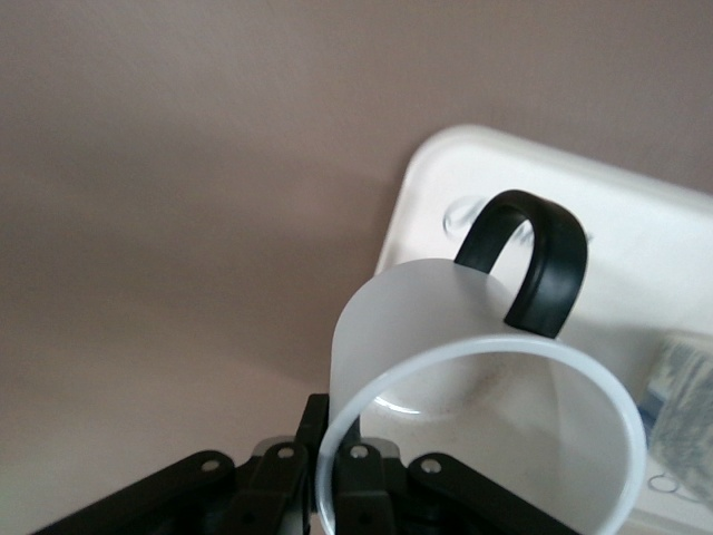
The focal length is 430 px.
(1) Is the camera more than 0.65 m away from the surface at (15,168)? Answer yes or no.
Solution: No.
(2) How far away from the viewer does the surface at (286,505) sit (metres)? Number only.
Solution: 0.091
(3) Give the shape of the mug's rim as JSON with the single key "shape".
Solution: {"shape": "round"}
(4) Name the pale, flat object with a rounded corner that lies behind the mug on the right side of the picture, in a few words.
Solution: A white tray
(5) Work out how far the surface at (437,225) is from the camera's viewpoint. (in metres) Number only.
Solution: 0.254
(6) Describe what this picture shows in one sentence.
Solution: A black gripper is at the wall of a white mug with a black handle, with a white tray behind it on a plain brownish surface.
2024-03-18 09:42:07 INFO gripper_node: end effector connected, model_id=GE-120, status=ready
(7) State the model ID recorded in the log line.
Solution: The model ID in the log line is GE-120.
(8) Estimate the camera's range to the cup at pixel (446,357). (in metres) Number only.
Solution: 0.105
